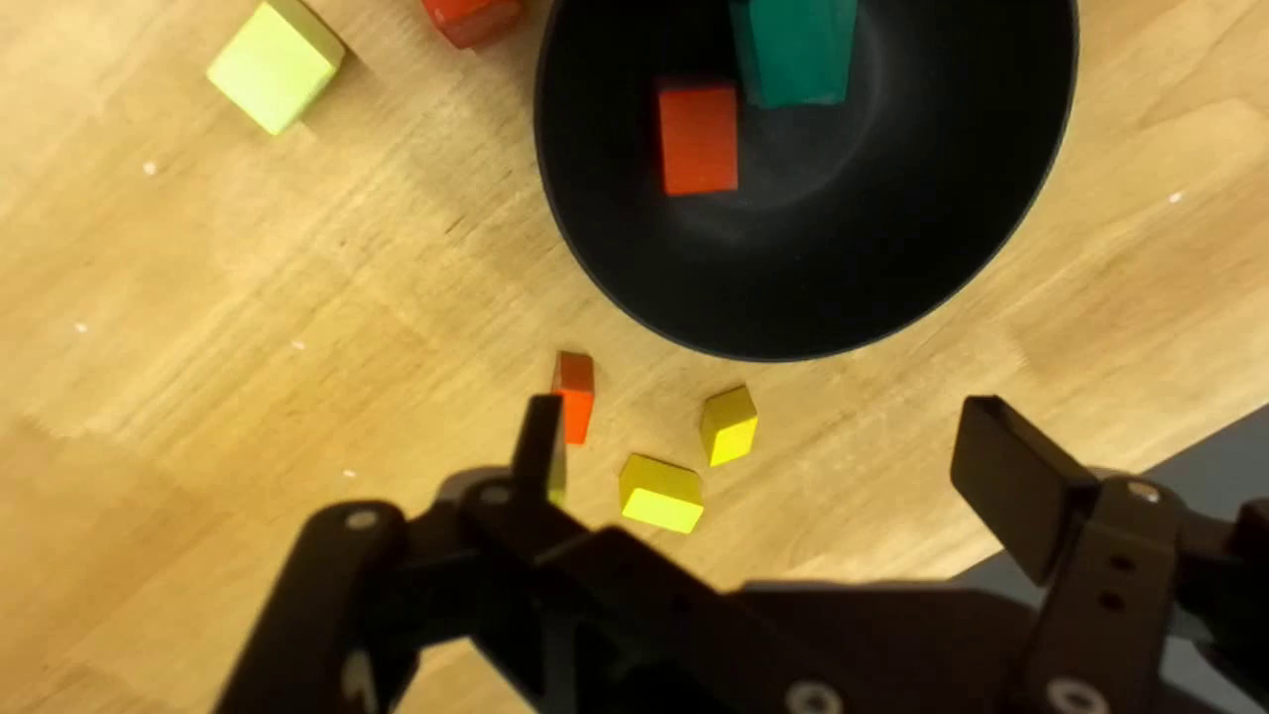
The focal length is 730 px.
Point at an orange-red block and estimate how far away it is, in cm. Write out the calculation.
Location: (575, 368)
Edge pixels: (573, 353), (573, 443)
Apparent size = 443 - 353 = 90 px
True size ≈ 4.1 cm
Depth = focal length * true size / apparent size = 730 * 4.1 / 90 = 33.3 cm
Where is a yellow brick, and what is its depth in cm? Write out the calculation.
Location: (729, 419)
Edge pixels: (718, 395), (739, 456)
Apparent size = sqrt((739 - 718)^2 + (456 - 395)^2) = 65 px
True size ≈ 3.1 cm
Depth = focal length * true size / apparent size = 730 * 3.1 / 65 = 34.8 cm
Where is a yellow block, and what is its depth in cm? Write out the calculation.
Location: (662, 502)
Edge pixels: (618, 482), (703, 506)
Apparent size = sqrt((703 - 618)^2 + (506 - 482)^2) = 88 px
True size ≈ 4.3 cm
Depth = focal length * true size / apparent size = 730 * 4.3 / 88 = 35.7 cm
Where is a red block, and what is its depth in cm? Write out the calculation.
Location: (698, 110)
Edge pixels: (696, 87), (703, 192)
Apparent size = sqrt((703 - 696)^2 + (192 - 87)^2) = 105 px
True size ≈ 3.5 cm
Depth = focal length * true size / apparent size = 730 * 3.5 / 105 = 24.3 cm
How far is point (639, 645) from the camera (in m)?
0.08
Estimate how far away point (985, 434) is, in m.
0.15
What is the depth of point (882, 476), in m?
0.39
